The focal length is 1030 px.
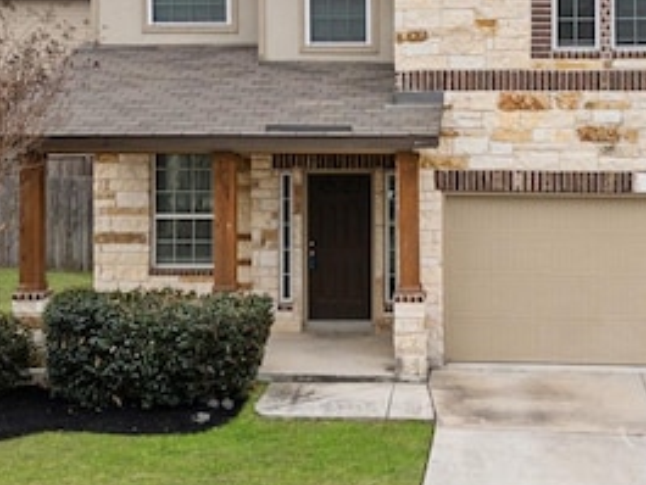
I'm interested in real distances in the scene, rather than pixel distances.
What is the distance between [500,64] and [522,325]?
3.14m

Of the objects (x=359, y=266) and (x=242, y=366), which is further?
(x=359, y=266)

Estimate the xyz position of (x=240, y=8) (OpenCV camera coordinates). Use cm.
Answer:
(-115, -325, 1420)

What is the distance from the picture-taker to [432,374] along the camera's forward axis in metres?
12.1

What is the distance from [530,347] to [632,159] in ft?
8.39

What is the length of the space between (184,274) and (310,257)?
167 centimetres

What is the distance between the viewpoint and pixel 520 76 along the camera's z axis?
469 inches

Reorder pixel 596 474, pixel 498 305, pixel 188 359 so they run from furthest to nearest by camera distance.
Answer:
pixel 498 305 → pixel 188 359 → pixel 596 474

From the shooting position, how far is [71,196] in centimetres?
1955

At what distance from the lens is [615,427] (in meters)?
10.00

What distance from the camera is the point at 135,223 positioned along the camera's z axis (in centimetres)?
1388

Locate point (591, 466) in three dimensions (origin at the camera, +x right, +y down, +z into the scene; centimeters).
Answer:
(230, 191, 892)

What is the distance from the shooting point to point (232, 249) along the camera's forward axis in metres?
12.1

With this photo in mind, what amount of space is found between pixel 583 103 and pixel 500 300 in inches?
101

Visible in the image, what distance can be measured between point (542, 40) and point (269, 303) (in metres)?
4.38

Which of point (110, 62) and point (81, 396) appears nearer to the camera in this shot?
point (81, 396)

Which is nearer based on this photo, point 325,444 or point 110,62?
point 325,444

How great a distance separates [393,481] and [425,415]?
1918mm

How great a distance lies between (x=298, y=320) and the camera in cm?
1373

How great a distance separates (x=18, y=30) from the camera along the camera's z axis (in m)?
26.0

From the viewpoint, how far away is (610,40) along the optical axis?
11672 millimetres

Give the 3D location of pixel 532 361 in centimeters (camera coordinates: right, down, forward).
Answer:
(252, 142, 1239)

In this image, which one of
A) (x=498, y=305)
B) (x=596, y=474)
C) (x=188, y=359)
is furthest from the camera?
(x=498, y=305)
